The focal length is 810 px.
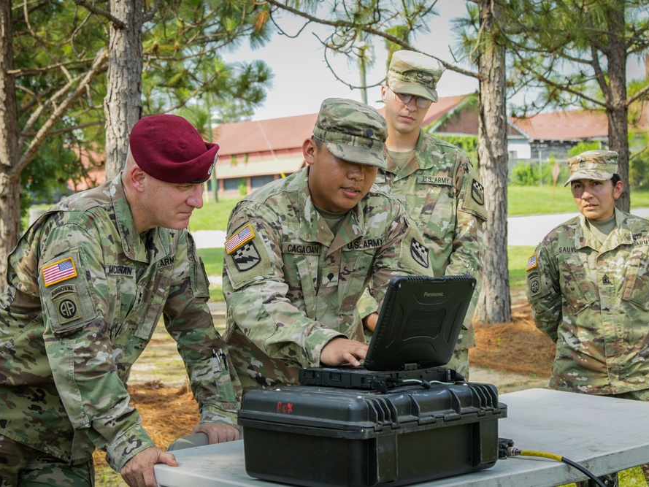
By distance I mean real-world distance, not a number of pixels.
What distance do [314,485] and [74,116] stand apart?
32.9 ft

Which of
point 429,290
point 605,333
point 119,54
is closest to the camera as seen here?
point 429,290

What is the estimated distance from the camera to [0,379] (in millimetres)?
2520

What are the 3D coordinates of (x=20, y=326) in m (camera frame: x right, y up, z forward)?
(-0.95, -0.26, 2.54)

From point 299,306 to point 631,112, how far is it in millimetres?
13552

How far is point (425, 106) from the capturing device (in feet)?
13.0

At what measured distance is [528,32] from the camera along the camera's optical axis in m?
8.39

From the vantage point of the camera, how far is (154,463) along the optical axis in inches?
89.3

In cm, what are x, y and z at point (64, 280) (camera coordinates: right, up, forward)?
(-74, -10, 231)

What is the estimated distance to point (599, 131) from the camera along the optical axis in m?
39.3

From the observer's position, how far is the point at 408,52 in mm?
3953

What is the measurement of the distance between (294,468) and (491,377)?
595cm

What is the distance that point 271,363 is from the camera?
3061 millimetres

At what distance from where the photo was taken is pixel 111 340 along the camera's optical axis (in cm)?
259

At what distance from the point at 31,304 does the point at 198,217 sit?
29.0m

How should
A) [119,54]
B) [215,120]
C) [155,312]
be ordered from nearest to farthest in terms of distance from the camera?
[155,312]
[119,54]
[215,120]

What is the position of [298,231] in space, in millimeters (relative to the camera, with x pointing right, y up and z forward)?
(-91, 42, 2892)

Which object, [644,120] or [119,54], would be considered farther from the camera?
[644,120]

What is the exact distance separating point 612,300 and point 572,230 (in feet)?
1.49

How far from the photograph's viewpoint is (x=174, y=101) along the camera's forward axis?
10459 millimetres

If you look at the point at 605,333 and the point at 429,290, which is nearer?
the point at 429,290

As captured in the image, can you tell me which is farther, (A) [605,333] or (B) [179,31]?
(B) [179,31]

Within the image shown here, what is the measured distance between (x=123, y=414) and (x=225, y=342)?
852 millimetres
